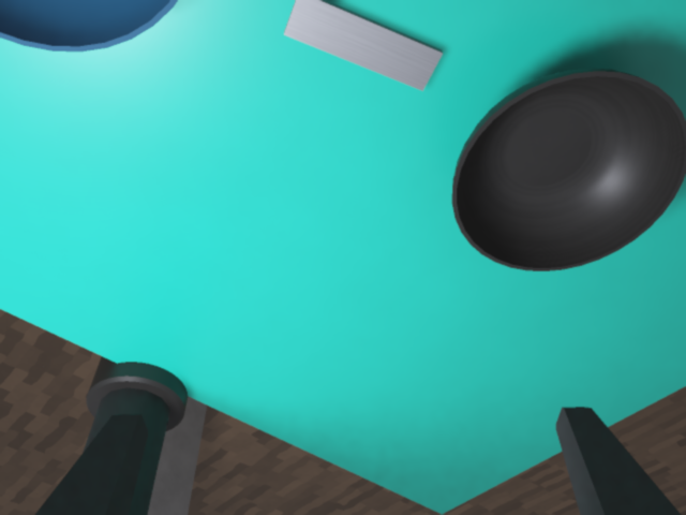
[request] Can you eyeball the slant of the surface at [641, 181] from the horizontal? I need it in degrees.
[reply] Approximately 55 deg.
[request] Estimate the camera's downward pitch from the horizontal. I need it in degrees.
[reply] Approximately 50 deg.
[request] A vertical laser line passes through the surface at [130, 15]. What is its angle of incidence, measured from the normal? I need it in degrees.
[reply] Approximately 60 deg.
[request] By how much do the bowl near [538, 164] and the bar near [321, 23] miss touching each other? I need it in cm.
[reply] Approximately 4.1cm.
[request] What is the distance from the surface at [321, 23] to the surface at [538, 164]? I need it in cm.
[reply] Approximately 18.1cm.
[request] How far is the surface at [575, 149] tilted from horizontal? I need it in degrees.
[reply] Approximately 0 deg.
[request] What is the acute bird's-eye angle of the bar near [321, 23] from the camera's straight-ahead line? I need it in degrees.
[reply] Approximately 65 deg.
